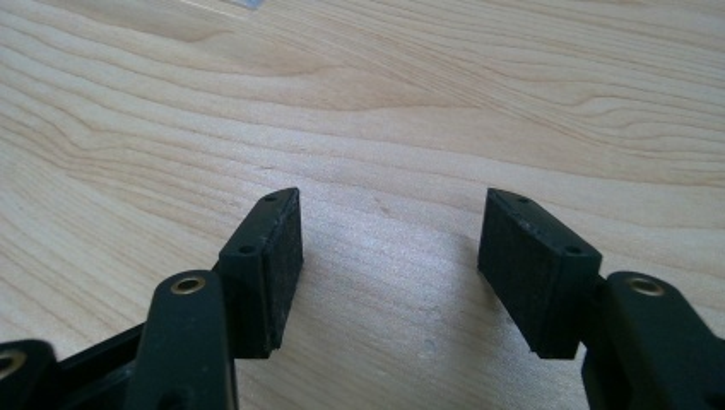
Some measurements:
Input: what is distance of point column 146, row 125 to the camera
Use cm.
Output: 13.4cm.
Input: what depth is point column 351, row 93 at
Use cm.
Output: 14.2cm.
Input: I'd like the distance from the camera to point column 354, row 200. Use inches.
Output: 4.7in.
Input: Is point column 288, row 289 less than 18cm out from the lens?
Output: Yes.
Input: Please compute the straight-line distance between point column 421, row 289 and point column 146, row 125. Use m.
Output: 0.113m.
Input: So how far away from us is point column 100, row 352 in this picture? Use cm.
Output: 6.1cm.
